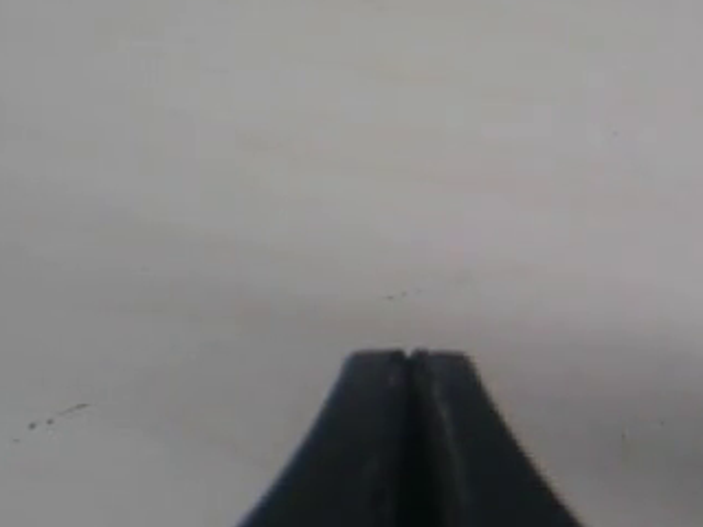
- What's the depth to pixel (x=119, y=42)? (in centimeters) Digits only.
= 48.9
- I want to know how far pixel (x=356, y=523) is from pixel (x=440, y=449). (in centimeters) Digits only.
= 1.4
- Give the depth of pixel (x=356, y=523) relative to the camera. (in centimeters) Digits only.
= 8.4
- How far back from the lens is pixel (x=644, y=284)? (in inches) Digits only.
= 15.8
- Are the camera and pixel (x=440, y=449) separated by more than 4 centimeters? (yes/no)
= yes
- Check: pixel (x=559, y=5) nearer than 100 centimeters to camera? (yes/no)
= yes
